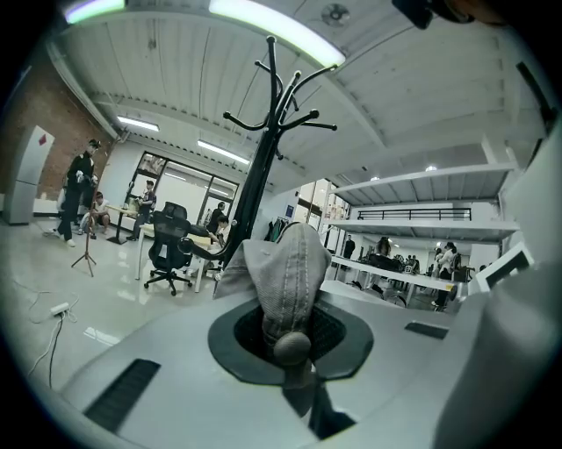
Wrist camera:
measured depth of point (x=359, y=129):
153 centimeters
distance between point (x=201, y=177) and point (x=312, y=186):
409 centimeters
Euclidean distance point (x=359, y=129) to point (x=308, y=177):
169 centimeters
